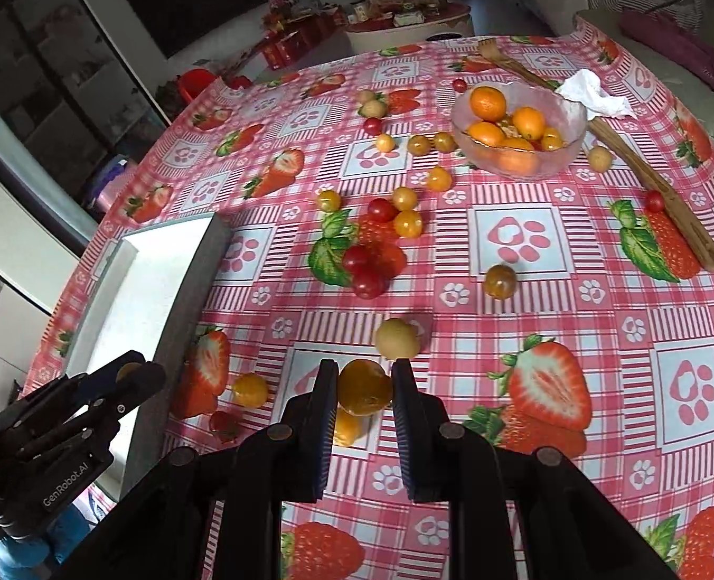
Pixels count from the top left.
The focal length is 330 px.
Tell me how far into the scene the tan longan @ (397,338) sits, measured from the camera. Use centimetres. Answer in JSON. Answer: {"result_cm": 18.7}
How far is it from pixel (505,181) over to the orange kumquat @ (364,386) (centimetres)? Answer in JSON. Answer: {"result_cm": 22.7}
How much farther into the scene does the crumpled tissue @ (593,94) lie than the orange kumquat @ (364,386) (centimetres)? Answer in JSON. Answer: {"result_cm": 11.7}
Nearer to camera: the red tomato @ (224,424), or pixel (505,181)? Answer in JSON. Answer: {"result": "red tomato @ (224,424)"}
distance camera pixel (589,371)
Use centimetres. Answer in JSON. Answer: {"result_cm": 15.5}
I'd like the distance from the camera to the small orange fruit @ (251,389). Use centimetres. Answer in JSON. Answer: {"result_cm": 20.3}
